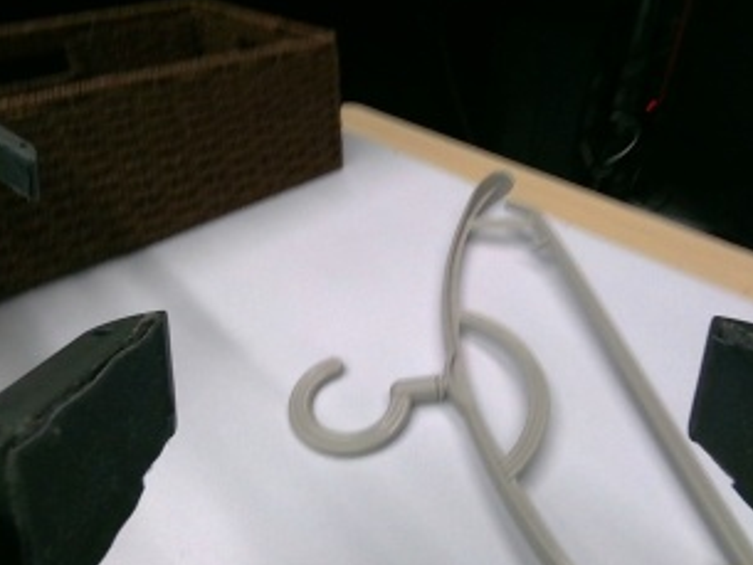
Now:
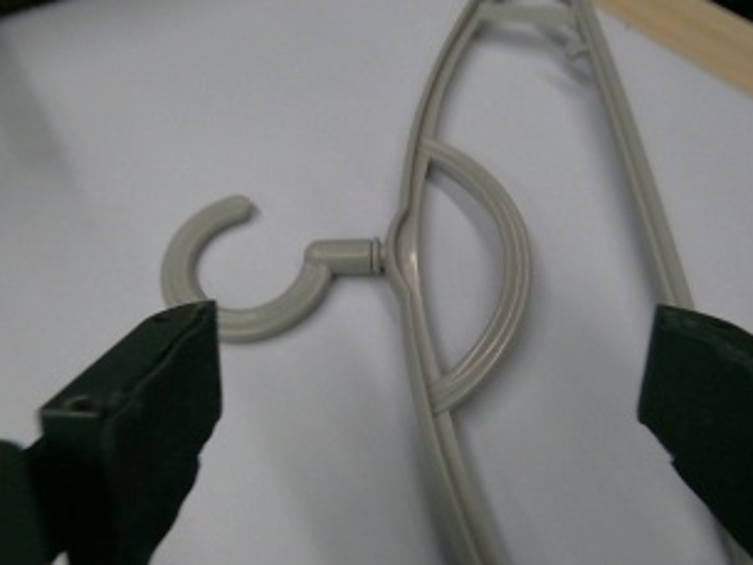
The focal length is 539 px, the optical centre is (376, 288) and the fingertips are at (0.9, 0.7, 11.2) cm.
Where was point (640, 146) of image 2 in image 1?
[597, 300]
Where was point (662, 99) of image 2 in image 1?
[604, 269]
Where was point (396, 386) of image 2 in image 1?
[472, 470]
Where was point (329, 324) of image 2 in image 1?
[414, 439]
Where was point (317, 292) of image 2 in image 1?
[403, 416]
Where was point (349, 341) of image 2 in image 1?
[432, 447]
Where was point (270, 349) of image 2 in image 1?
[373, 460]
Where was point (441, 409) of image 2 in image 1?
[510, 477]
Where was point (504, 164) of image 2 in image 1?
[509, 320]
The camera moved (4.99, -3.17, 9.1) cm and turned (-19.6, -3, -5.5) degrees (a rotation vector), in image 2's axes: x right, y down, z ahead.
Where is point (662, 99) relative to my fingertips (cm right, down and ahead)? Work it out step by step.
In image 1: (604, 269)
Lens distortion: small
With the camera's turn undone = (604, 269) rotated by (19.6, 3, 5.5) degrees = (666, 98)
Parallax in x = 666 - 662 = 4 px, too small to triangulate
Depth by eye ≈ 25.9 cm
Right of the camera ≈ 13.9 cm
Down from the camera ≈ -9.2 cm
From the fingertips = (right, down, depth) - fingertips = (13.9, -9.2, 25.9) - (0.9, 0.7, 11.2) = (13.0, -9.9, 14.7) cm
Between the fingers? no
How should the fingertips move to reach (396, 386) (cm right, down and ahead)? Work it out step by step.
In image 1: (472, 470)
Lens distortion: small
With the camera's turn undone = (472, 470) rotated by (19.6, 3, 5.5) degrees = (487, 289)
Parallax in y = 289 - 386 = -97 px
Pixels from centre = 289 - 288 = 1 px
Depth = (focal length × move down - pixels from centre × move ahead) / parallax = (539 × (-3.17) - 1 × 9.1) / (-97) = (-1708.63 - 9.1) / (-97) = -1717.73 / (-97) = 17.7 cm
Right of the camera = (x - centre x) × depth / focal length = (396 - 376) × 17.7 / 539 = 0.7 cm
Down from the camera = (y - centre y) × depth / focal length = (386 - 288) × 17.7 / 539 = 3.2 cm
From the fingertips = (right, down, depth) - fingertips = (0.7, 3.2, 17.7) - (0.9, 0.7, 11.2) = (-0.2, 2.5, 6.5) cm
Between the fingers? no
